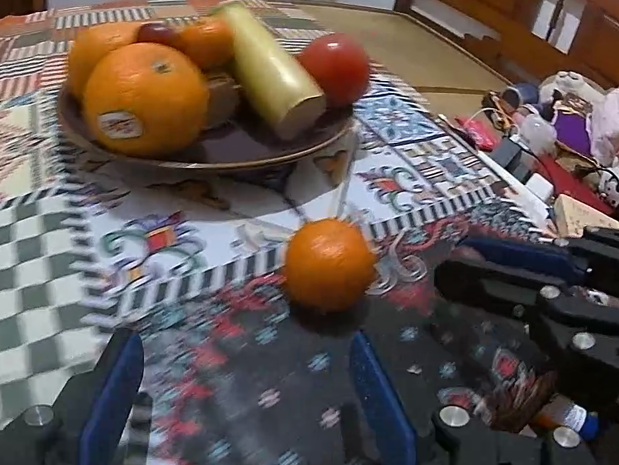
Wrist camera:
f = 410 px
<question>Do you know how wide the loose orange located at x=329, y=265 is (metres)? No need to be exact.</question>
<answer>0.04 m</answer>
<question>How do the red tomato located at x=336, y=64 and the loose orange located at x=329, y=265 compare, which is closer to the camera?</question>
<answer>The loose orange</answer>
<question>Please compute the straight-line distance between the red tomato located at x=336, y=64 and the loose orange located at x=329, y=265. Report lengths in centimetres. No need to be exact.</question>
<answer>14 cm</answer>
